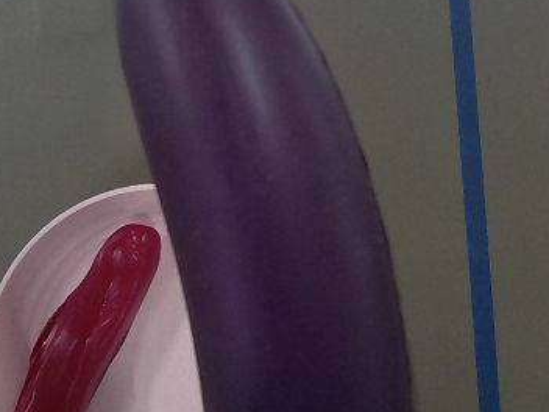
A straight line from the surface at (212, 189) to the surface at (258, 303) would be 1.6 cm long.
The surface at (303, 258) sits 9.6 cm from the camera.
By my estimate, the surface at (184, 31) is 9.9 cm from the camera.
In camera coordinates, the surface at (212, 189) has a depth of 9.7 cm.
The distance of the long glossy purple eggplant near (264, 278) from the surface at (306, 370) is about 1.3 cm.
In this photo, of the long glossy purple eggplant near (264, 278) and the surface at (401, 13), the one closer to the camera is the long glossy purple eggplant near (264, 278).
